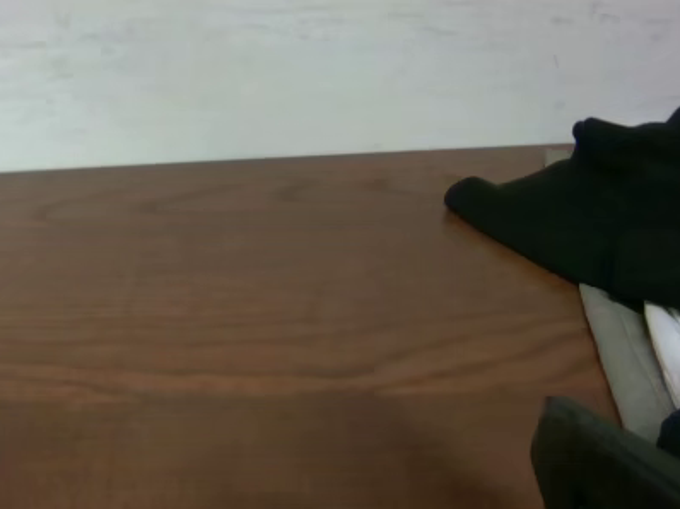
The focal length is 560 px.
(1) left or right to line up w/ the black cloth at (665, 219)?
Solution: Right.
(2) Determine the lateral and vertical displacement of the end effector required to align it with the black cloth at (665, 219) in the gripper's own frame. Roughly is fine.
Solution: Right 29 cm, then down 8 cm.
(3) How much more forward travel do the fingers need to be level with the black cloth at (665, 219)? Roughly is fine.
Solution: 29 cm.
